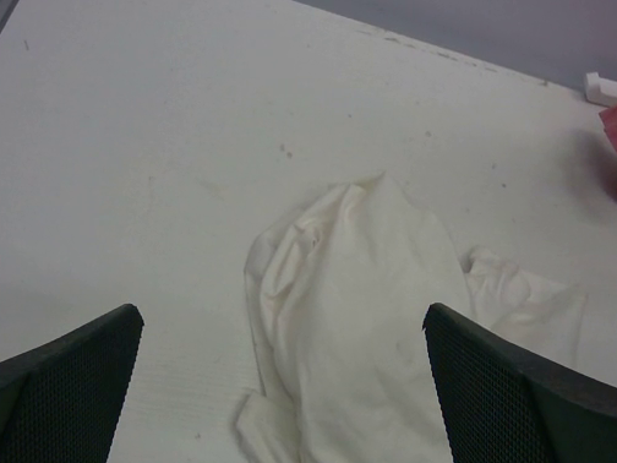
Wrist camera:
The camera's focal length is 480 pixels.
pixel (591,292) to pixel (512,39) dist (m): 0.366
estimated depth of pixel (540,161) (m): 0.613
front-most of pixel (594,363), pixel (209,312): pixel (209,312)
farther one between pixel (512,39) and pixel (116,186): pixel (512,39)
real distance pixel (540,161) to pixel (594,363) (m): 0.257
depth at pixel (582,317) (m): 0.468
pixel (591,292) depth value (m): 0.536
